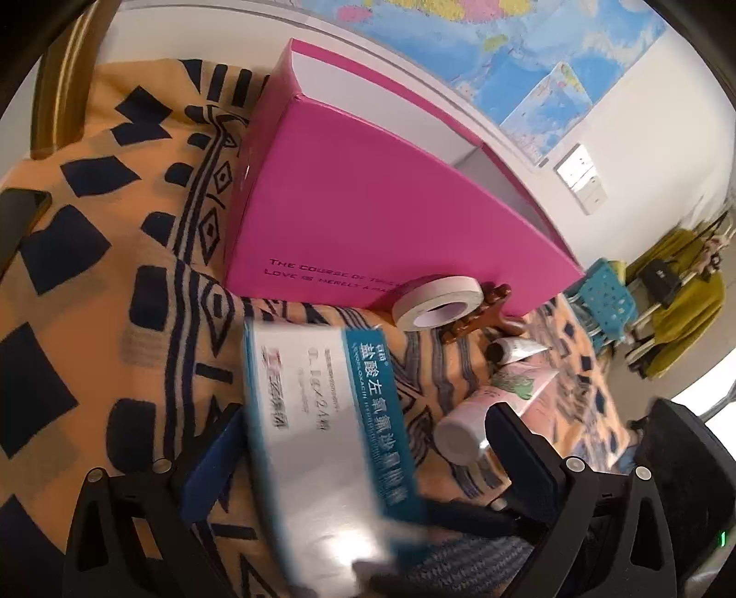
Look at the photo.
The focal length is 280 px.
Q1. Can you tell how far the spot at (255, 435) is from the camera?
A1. ~0.089 metres

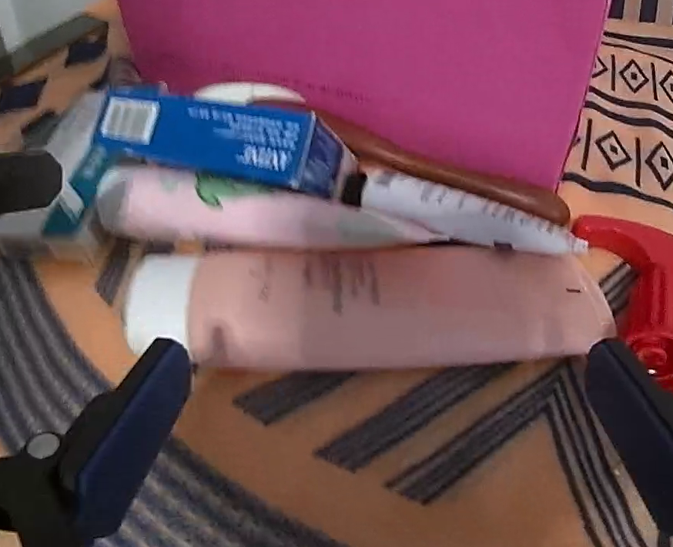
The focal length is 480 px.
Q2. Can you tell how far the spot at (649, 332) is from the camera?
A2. ~0.131 metres

